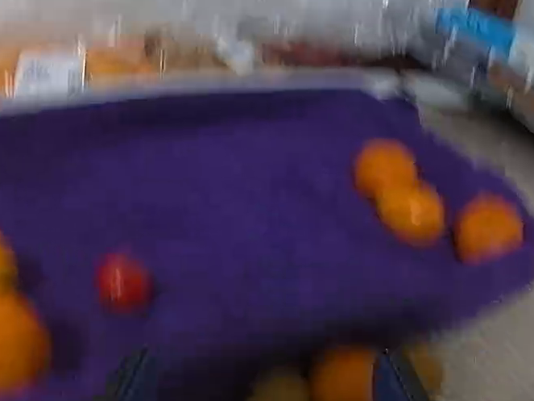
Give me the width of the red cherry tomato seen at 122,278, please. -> A grasp on the red cherry tomato seen at 122,278 requires a jaw opening of about 22 mm.
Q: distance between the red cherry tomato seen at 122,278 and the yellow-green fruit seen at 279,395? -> Measured point to point, the red cherry tomato seen at 122,278 and the yellow-green fruit seen at 279,395 are 81 mm apart.
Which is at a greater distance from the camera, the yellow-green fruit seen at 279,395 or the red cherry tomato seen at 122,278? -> Of the yellow-green fruit seen at 279,395 and the red cherry tomato seen at 122,278, the camera is farther from the red cherry tomato.
